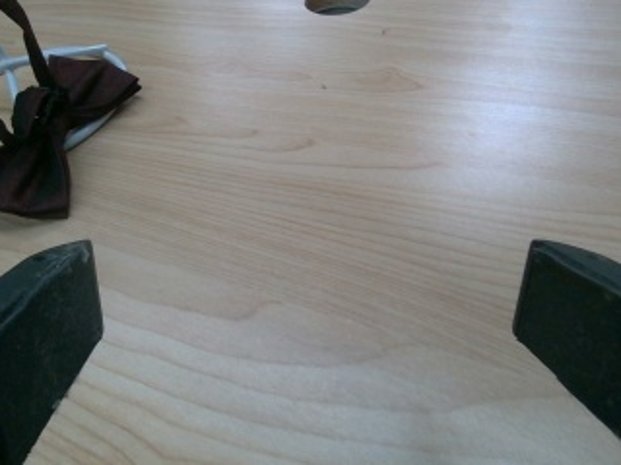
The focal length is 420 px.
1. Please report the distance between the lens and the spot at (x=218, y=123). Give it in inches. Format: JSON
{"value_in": 9.6}
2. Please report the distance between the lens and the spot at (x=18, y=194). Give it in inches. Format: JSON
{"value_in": 7.7}
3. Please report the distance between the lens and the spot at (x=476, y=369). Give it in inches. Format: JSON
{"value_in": 5.9}
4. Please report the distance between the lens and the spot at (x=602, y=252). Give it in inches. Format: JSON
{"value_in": 6.9}
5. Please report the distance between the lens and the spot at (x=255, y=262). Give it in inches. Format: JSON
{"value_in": 7.2}
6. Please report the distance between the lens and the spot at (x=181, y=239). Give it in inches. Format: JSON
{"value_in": 7.6}
